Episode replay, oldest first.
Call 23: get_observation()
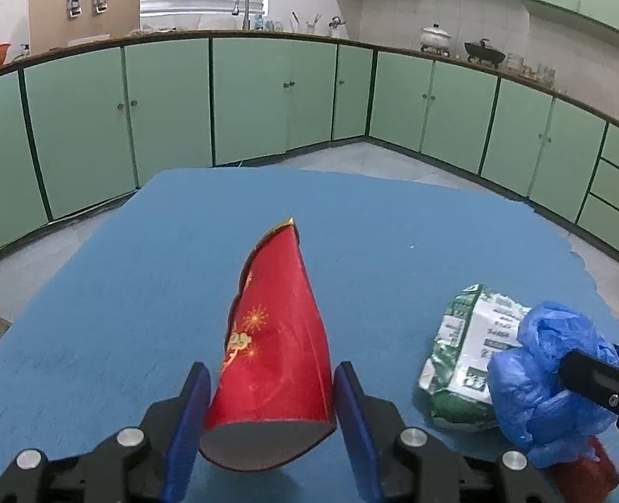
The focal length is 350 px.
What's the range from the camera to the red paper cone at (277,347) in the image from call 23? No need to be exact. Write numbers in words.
one hundred twelve millimetres
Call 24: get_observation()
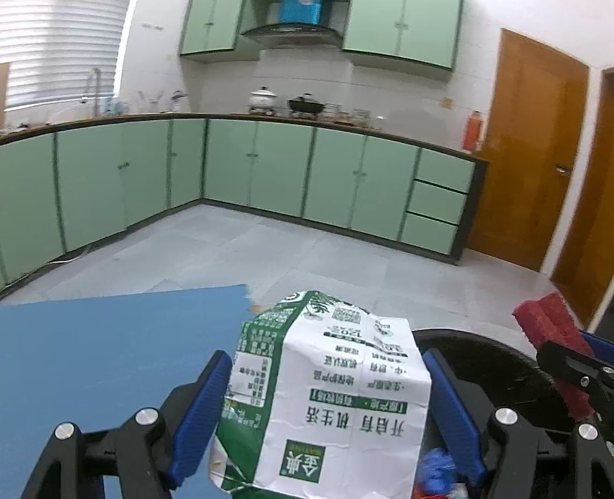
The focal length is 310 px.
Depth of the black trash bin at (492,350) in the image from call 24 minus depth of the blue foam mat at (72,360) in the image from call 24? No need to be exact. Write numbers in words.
ninety-eight millimetres
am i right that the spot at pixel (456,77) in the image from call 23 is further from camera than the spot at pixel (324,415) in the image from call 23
yes
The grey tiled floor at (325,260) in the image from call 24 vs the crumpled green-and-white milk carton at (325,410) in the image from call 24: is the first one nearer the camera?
no
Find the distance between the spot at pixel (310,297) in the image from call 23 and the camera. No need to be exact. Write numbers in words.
one hundred thirty-one millimetres
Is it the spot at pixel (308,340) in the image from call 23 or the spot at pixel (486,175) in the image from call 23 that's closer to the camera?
the spot at pixel (308,340) in the image from call 23
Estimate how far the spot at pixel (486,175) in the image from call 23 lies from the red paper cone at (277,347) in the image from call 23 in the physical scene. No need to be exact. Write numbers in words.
two thousand three hundred forty-two millimetres
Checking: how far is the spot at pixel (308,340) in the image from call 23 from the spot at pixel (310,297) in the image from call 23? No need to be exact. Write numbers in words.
nineteen millimetres
